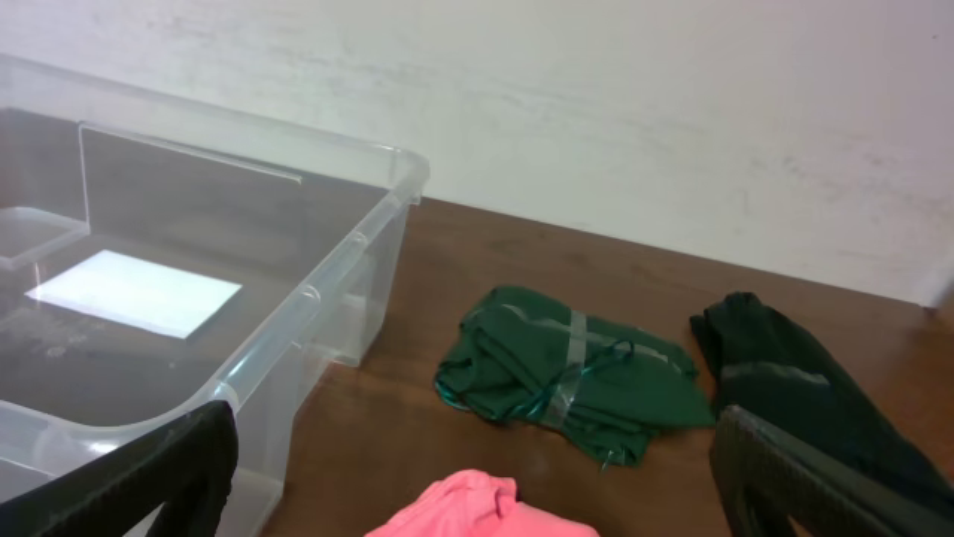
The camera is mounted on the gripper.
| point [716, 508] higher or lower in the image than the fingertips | lower |
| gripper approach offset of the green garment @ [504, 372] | 19 cm |
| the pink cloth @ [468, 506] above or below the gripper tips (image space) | below |
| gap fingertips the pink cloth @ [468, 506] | 16 cm |
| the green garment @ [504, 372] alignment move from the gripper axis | right 2 cm and down 12 cm |
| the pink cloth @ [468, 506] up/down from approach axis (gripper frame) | down 13 cm |
